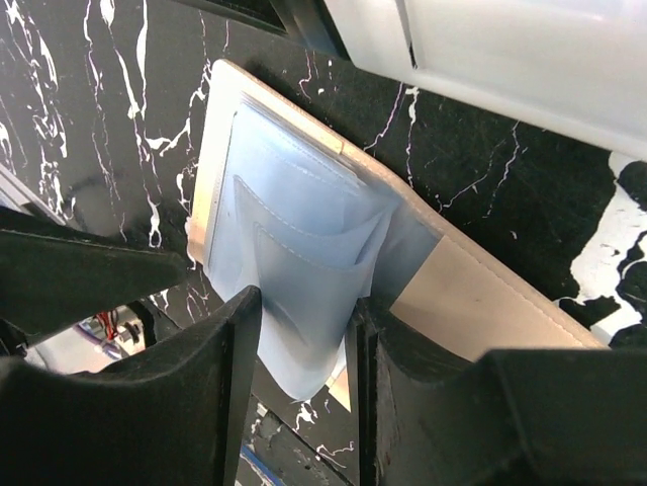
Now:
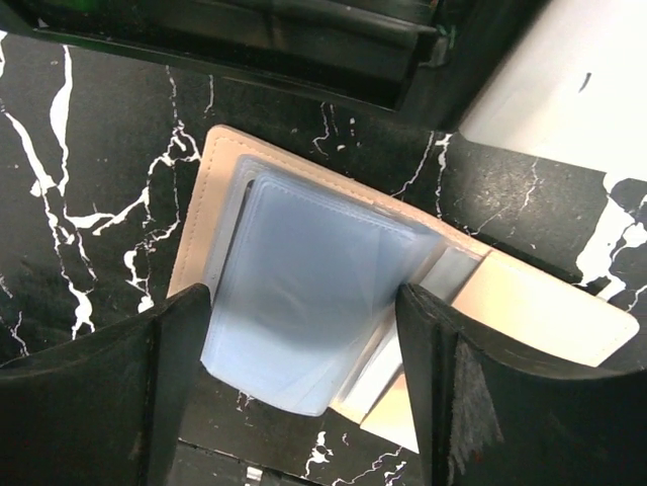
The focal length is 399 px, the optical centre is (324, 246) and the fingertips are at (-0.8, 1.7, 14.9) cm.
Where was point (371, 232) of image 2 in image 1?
[327, 180]
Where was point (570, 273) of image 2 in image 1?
[562, 282]
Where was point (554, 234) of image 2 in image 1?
[540, 224]
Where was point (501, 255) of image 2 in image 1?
[462, 237]
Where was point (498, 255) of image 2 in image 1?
[458, 237]
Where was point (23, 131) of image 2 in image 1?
[123, 64]
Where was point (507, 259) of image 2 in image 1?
[468, 244]
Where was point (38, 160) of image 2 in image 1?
[131, 89]
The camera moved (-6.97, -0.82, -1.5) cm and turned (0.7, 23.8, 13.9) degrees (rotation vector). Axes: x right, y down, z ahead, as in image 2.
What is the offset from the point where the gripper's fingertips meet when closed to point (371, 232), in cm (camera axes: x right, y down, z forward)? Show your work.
Same point in image 1: (327, 180)
Lens distortion: small
With the camera's turn undone = (327, 180) rotated by (-0.7, -23.8, -13.9) degrees = (136, 202)
Parallax in x = 136 − 371 = -235 px
Pixels from centre = 136 − 324 = -188 px
Depth = (focal length × move right − pixels from centre × move ahead) ÷ parallax = (399 × (-6.97) − (-188) × (-1.5)) ÷ (-235) = (-2781.03 − 282) ÷ (-235) = -3063.03 ÷ (-235) = 13.0 cm
Right of the camera = (x − centre x) × depth ÷ focal length = (371 − 324) × 13.0 ÷ 399 = 1.5 cm
Down from the camera = (y − centre y) × depth ÷ focal length = (232 − 246) × 13.0 ÷ 399 = -0.5 cm
Offset = (right, down, depth) − fingertips = (1.5, -0.5, 13.0) − (-0.8, 1.7, 14.9) = (2.3, -2.2, -1.9) cm
Is that point where the fingertips would close? no
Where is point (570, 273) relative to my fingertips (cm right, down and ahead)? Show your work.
Same point in image 1: (562, 282)
Lens distortion: small
With the camera's turn undone = (562, 282) rotated by (-0.7, -23.8, -13.9) degrees = (376, 250)
Parallax in x = 376 − 570 = -194 px
Pixels from centre = 376 − 324 = 52 px
Depth = (focal length × move right − pixels from centre × move ahead) ÷ parallax = (399 × (-6.97) − 52 × (-1.5)) ÷ (-194) = (-2781.03 − (-78)) ÷ (-194) = -2703.03 ÷ (-194) = 13.9 cm
Right of the camera = (x − centre x) × depth ÷ focal length = (570 − 324) × 13.9 ÷ 399 = 8.6 cm
Down from the camera = (y − centre y) × depth ÷ focal length = (273 − 246) × 13.9 ÷ 399 = 0.9 cm
Offset = (right, down, depth) − fingertips = (8.6, 0.9, 13.9) − (-0.8, 1.7, 14.9) = (9.4, -0.8, -1.0) cm
Is that point where the fingertips would close? no
